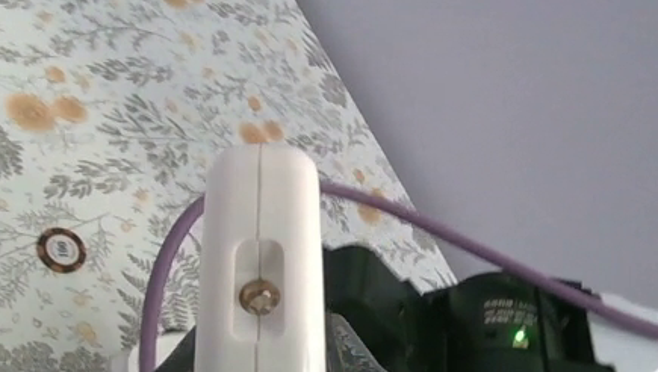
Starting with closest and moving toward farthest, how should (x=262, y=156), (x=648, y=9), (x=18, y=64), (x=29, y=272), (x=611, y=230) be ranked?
(x=262, y=156) → (x=29, y=272) → (x=18, y=64) → (x=648, y=9) → (x=611, y=230)

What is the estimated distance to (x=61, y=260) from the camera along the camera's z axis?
50.0 centimetres

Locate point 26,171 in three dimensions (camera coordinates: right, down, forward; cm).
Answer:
(-25.0, -1.2, 52.2)

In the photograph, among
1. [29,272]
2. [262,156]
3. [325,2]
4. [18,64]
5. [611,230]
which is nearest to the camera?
[262,156]

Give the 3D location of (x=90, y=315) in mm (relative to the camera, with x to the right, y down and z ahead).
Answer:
(-188, 101, 493)

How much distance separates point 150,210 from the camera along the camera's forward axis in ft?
1.94

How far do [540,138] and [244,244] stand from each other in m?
0.80

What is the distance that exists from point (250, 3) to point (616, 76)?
469 millimetres

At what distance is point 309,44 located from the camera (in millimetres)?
955

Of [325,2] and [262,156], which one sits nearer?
[262,156]

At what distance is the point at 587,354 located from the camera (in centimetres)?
31.7

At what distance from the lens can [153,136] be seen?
2.111ft

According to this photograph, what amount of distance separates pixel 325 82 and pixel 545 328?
2.153ft

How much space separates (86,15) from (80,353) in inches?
14.37

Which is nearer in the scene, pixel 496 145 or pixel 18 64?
pixel 18 64

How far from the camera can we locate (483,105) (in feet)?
2.88

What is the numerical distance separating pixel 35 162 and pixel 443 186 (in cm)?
56.4

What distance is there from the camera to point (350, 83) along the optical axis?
98.2 cm

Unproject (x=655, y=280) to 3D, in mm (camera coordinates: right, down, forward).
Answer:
(386, 114, 786)

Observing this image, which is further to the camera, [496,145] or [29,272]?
[496,145]

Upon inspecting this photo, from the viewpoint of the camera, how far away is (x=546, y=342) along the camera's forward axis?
0.32m

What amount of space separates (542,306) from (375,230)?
49.8 centimetres

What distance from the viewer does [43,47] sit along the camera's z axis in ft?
1.98
